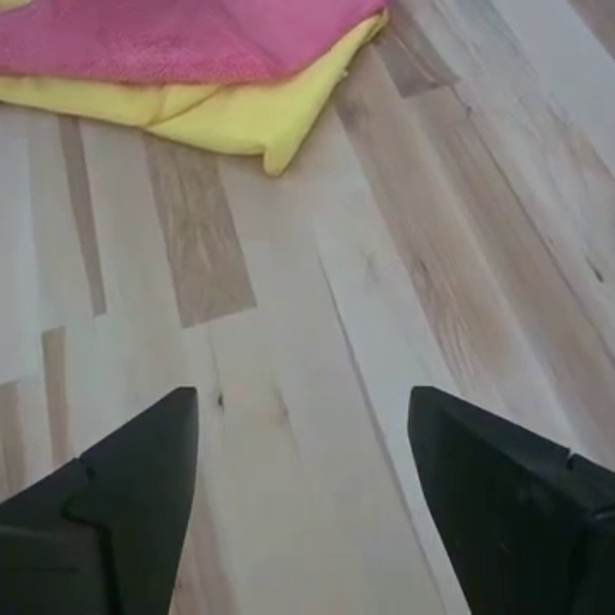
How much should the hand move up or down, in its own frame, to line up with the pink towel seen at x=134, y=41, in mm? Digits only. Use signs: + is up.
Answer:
97
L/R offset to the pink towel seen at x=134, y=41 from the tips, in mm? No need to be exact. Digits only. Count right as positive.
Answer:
-95
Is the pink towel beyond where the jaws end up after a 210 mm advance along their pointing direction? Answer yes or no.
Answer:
Yes.
